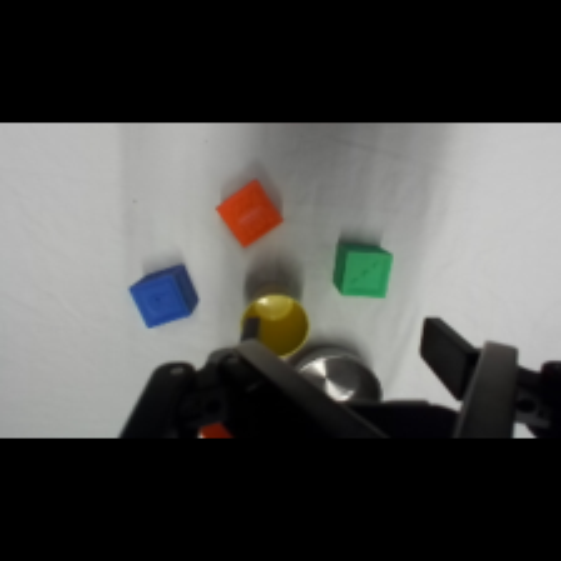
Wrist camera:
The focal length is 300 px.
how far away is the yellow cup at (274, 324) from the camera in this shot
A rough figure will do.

420 millimeters

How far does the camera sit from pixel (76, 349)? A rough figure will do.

430 millimeters

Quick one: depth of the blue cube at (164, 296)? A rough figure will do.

364 millimeters

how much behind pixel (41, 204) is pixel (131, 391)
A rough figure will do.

81 millimeters

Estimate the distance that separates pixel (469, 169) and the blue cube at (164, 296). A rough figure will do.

417 millimeters

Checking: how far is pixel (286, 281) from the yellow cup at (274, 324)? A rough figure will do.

62 millimeters

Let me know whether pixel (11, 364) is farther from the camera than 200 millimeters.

yep

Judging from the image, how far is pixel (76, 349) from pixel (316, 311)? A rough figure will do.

346 millimeters

